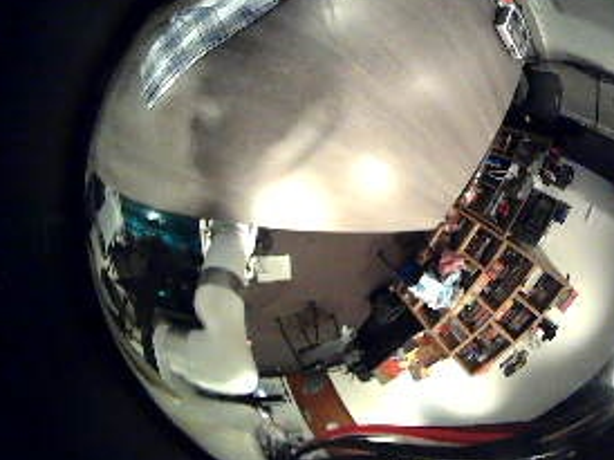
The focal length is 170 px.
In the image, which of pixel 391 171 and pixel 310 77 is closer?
pixel 310 77

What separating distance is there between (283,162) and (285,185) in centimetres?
3.8

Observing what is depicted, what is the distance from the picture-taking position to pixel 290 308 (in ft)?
6.104

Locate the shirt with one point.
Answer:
(193,46)

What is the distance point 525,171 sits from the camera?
66.0 centimetres

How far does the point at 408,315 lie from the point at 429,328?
1.546 ft

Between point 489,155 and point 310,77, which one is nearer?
point 310,77

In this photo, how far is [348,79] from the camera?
0.197m

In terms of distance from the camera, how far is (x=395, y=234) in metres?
1.533

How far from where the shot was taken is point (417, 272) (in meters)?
1.698

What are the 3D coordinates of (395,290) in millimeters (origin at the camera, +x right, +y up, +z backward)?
(1161, -908, -2120)

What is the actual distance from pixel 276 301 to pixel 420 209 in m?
1.697

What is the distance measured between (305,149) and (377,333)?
2.873m

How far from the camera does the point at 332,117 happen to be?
0.234 m

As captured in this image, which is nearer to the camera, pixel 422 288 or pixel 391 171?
pixel 391 171

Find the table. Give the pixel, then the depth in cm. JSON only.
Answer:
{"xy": [361, 102], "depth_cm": 21.9}

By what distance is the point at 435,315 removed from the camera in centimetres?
169.1

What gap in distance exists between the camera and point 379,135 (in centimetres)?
25.4

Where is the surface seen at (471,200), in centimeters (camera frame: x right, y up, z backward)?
(180.3, 28.3, -124.2)
